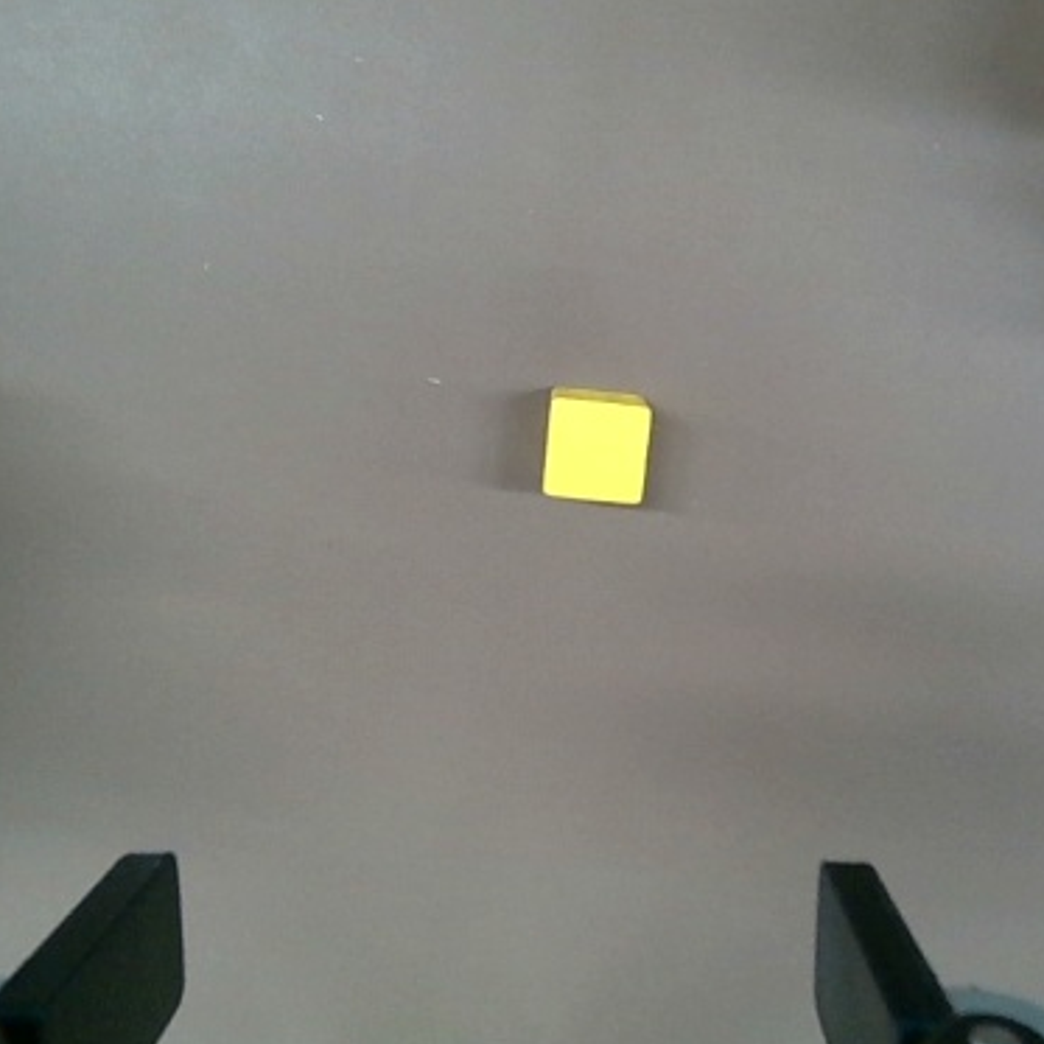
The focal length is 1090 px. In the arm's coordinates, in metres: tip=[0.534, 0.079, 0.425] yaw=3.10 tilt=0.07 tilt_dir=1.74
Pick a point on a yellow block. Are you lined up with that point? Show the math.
Yellow block: at (594, 460)
Spot straight below the gripper: (541, 463)
Gap right in the picture ≈ 0.027 m
Gap up in the picture ≈ 0.008 m
Picture right, in the arm's axes = (cos(yaw), sin(yaw)) = (cos(3.10), sin(3.10)) = (-0.999, 0.042)
Picture up, in the arm's axes = (-sin(yaw), cos(yaw)) = (-0.042, -0.999)
Move = gap right * picture right + gap up * picture up = 0.027 * (-0.999, 0.042) + 0.008 * (-0.042, -0.999) = (-0.027, -0.007) m
Goal = tip + move = (0.534, 0.079) + (-0.027, -0.007) = (0.507, 0.072) m
Length of the move = sqrt((-0.027)^2 + (-0.007)^2) = 0.028 m
Lined up (within 0.02 m)? 0.028 >= 0.02, so no
